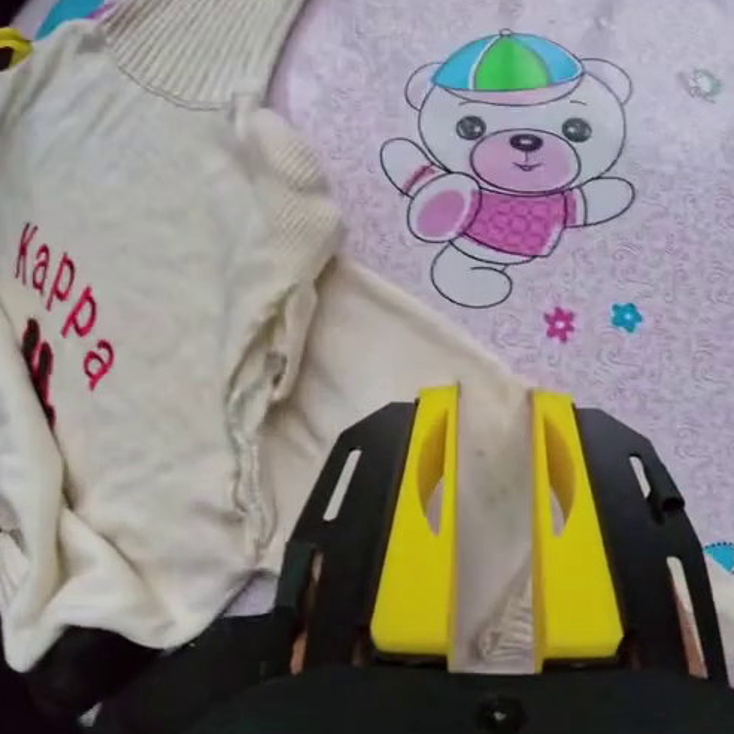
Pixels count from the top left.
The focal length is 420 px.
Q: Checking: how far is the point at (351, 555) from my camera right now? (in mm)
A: 74
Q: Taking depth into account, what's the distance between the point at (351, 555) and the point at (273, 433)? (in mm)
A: 135
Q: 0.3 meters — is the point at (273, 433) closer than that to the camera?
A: Yes.
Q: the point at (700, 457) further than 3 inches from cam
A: Yes.
